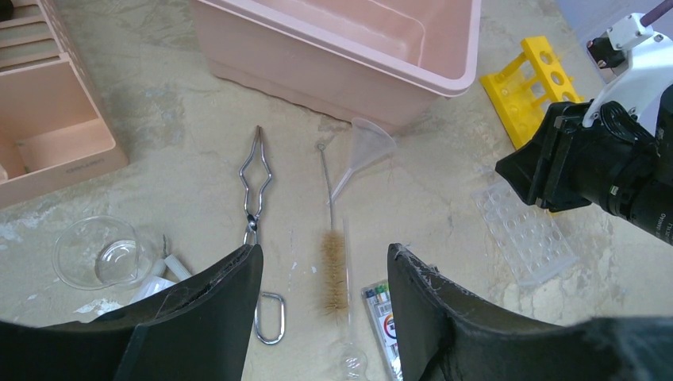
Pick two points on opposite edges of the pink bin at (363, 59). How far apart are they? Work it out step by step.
True span ≈ 28.3 cm
Opposite edges: (209, 66), (475, 66)
Apparent span = 475 - 209 = 266 px
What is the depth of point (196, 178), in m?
0.363
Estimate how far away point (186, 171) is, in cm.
36.3
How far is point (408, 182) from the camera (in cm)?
43.5
